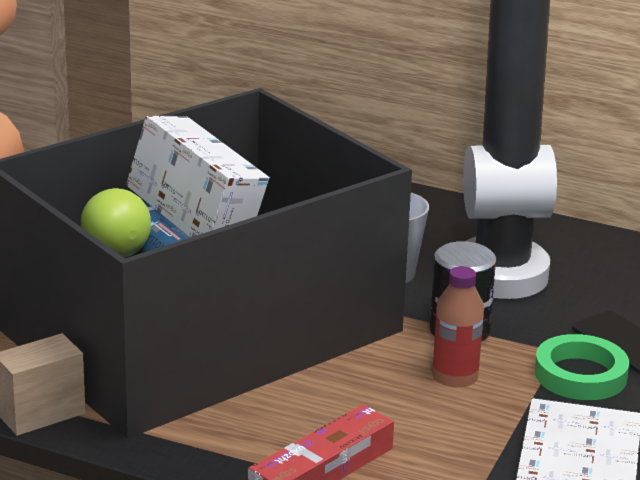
what is distance of the box near x=193, y=176 to the camera
(in feet)
about 6.6ft
Range to the bottle near x=458, y=331? (in feet)
about 6.5ft
How far is the spot at pixel x=251, y=180 from me, looking through this camera? (in feet)
about 6.5ft
what is distance between the spot at pixel x=491, y=206 and the box near x=193, y=176
(in feet)
about 1.3ft
What depth would a depth sensor at the camera report for the spot at pixel x=491, y=206? (in feet)
about 7.1ft
Give an estimate of the distance between the bottle near x=458, y=331 and the block near x=41, y=384. (in feet)
about 1.6ft
Checking: how far is the block near x=41, y=384 from my camera right now? (in feet)
about 6.3ft
Please tell me the depth of the spot at pixel x=375, y=454 as seen from the camera. (in feet)
about 6.2ft
